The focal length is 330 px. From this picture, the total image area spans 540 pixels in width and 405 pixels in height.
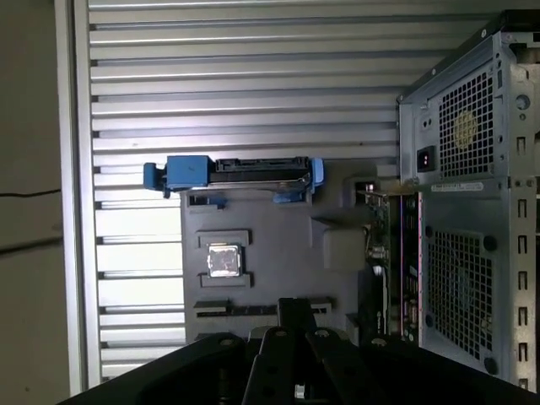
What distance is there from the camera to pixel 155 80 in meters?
0.372

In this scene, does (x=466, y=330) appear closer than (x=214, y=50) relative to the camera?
Yes

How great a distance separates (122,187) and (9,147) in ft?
3.722

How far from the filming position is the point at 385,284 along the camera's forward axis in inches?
11.63

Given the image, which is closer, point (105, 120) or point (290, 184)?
point (290, 184)

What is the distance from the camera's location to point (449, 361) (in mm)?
94

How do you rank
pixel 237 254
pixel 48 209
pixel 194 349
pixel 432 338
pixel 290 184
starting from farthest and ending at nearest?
pixel 48 209 > pixel 237 254 > pixel 432 338 > pixel 290 184 > pixel 194 349

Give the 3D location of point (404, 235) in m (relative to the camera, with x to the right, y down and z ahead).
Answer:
(0.143, 0.031, 0.355)

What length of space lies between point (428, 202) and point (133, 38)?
0.357 metres

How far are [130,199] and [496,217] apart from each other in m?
0.342

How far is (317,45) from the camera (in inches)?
14.64

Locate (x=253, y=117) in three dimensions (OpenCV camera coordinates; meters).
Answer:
(-0.019, -0.099, 0.372)

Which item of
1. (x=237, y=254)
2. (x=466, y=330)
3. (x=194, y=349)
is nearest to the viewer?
(x=194, y=349)

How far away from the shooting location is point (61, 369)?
1.206m

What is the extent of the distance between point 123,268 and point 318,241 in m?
0.220

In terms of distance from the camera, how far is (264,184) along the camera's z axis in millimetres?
221

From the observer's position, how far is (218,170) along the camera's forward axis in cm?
21.8

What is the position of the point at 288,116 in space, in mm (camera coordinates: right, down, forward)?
(19, -100, 372)

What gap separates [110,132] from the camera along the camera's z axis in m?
0.372

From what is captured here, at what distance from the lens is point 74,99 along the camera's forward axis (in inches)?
14.62

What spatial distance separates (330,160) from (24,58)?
1.327 meters

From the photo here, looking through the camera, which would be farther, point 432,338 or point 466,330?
point 432,338

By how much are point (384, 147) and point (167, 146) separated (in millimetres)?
243
